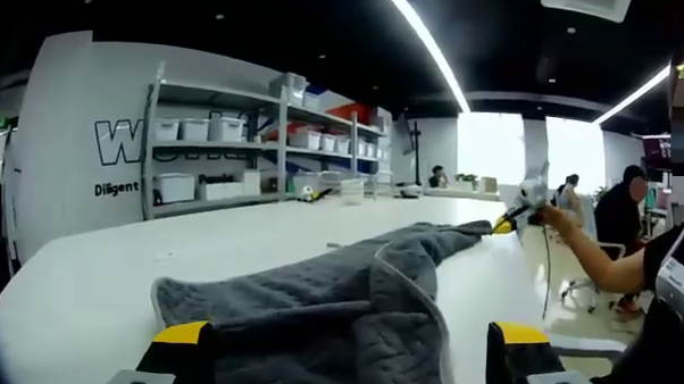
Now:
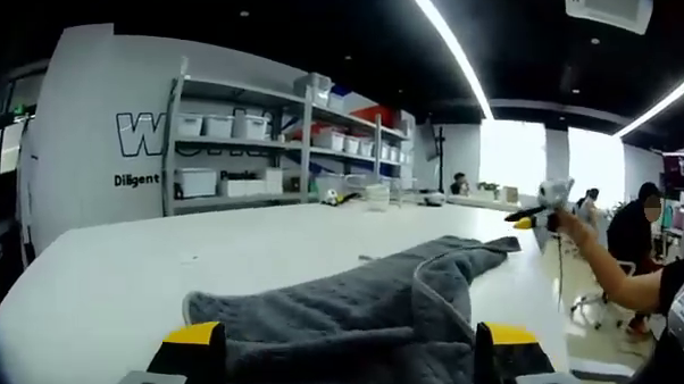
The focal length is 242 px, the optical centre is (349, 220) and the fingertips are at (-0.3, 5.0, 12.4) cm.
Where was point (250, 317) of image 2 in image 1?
[216, 301]
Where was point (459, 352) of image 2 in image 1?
[416, 322]
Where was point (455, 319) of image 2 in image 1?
[415, 293]
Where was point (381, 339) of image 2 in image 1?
[334, 311]
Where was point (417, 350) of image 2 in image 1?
[368, 319]
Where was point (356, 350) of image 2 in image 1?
[308, 322]
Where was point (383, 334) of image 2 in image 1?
[337, 307]
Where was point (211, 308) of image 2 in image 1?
[180, 293]
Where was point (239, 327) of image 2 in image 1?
[204, 310]
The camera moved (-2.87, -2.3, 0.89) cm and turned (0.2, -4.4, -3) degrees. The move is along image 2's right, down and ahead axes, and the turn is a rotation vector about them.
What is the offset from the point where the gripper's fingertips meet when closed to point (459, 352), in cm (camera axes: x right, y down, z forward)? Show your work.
Same point in image 1: (416, 322)
Lens distortion: too large to triangulate
Estimated depth ~ 16.3 cm
Right of the camera ~ 9.1 cm
Down from the camera ~ 10.9 cm
From the fingertips = (right, down, depth) - fingertips = (9.1, 10.9, 16.3) - (-0.3, 5.0, 12.4) = (9.4, 5.9, 3.9) cm
If I closed now, would that point be between the fingertips? no
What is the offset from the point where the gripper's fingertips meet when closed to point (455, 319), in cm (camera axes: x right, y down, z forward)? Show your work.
Same point in image 1: (415, 293)
Lens distortion: too large to triangulate
Estimated depth ~ 19.2 cm
Right of the camera ~ 9.7 cm
Down from the camera ~ 9.1 cm
From the fingertips = (right, down, depth) - fingertips = (9.7, 9.1, 19.2) - (-0.3, 5.0, 12.4) = (10.0, 4.1, 6.8) cm
If I closed now, would that point be between the fingertips? no
